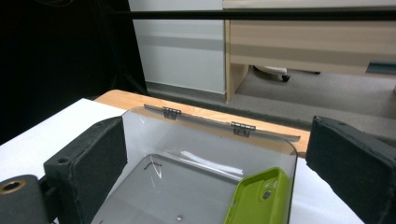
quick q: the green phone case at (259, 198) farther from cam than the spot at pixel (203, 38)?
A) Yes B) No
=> B
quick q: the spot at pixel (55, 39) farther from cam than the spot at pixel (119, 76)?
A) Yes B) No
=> B
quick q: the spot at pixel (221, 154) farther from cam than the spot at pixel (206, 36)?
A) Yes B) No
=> B
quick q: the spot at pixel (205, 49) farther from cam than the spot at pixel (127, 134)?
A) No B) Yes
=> B
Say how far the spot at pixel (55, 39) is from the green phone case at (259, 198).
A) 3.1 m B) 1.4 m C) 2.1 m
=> B
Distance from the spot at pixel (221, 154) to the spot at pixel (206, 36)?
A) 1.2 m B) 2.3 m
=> A
